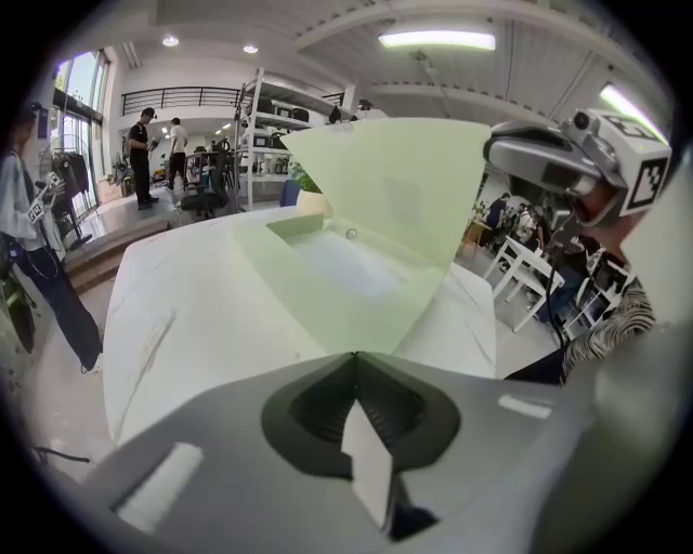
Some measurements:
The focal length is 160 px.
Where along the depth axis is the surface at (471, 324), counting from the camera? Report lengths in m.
approx. 0.247 metres
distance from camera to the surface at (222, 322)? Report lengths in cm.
approx. 16.4 centimetres
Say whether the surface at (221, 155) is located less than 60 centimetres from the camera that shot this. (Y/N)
N
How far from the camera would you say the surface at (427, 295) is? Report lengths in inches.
approx. 7.6 inches
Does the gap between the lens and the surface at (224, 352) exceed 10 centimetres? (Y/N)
Y
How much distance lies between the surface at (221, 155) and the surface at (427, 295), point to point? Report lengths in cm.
approx. 250.3 centimetres
